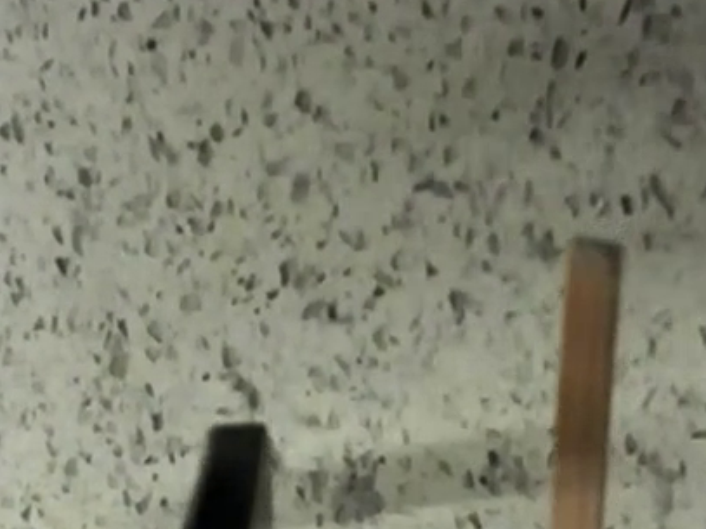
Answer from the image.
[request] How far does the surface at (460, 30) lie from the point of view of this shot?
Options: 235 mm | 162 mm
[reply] 235 mm
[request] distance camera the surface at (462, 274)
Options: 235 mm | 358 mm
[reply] 235 mm
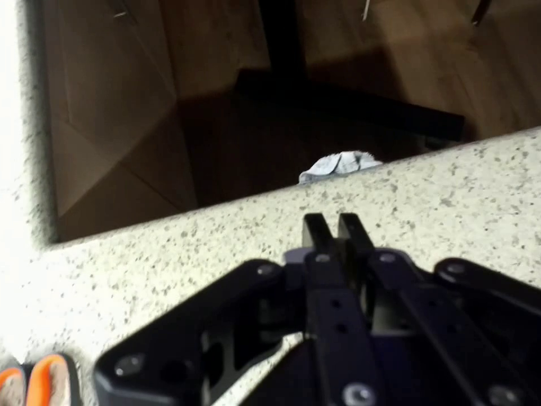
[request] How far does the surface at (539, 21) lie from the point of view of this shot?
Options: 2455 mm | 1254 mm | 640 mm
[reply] 1254 mm
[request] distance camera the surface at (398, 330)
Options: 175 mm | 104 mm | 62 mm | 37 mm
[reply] 104 mm
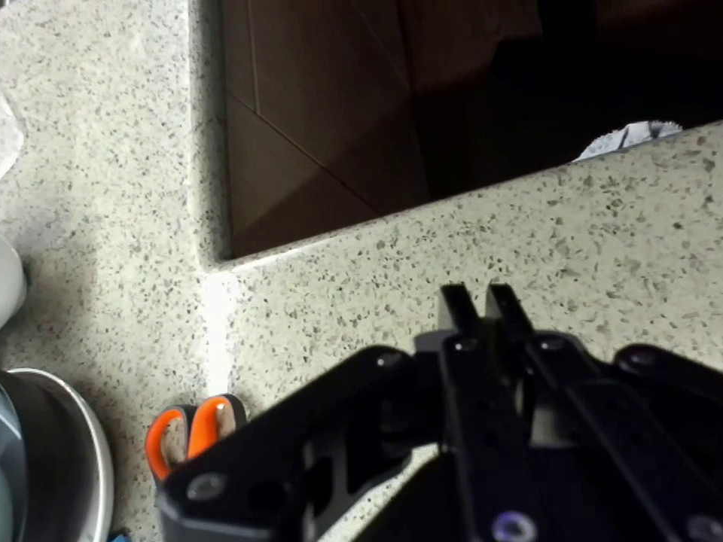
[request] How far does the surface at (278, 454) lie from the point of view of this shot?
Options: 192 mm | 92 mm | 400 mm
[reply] 92 mm
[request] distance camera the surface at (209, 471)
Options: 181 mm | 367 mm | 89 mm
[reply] 89 mm
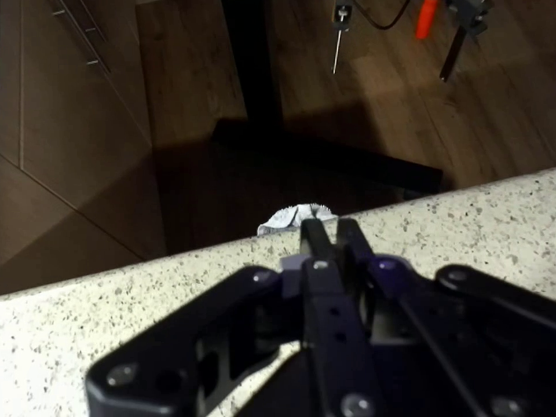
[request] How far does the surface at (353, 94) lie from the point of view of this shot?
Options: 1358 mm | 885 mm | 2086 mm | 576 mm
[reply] 1358 mm
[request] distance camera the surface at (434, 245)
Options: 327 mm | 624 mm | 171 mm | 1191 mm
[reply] 327 mm
